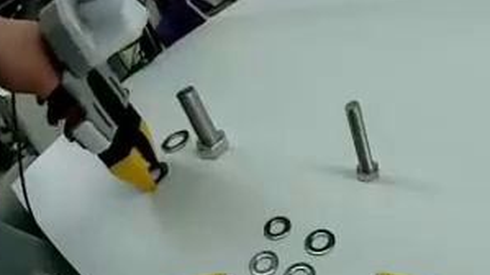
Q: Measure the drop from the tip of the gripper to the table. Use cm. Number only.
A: 6.0
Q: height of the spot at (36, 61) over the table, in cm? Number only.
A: 16.0
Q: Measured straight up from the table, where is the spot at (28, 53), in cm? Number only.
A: 16.9
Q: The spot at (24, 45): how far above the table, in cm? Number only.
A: 17.7
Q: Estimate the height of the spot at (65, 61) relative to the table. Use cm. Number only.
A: 14.7
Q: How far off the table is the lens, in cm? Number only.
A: 17.6
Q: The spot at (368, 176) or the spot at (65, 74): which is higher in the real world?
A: spot at (65, 74)
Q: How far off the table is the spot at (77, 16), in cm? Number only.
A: 17.3
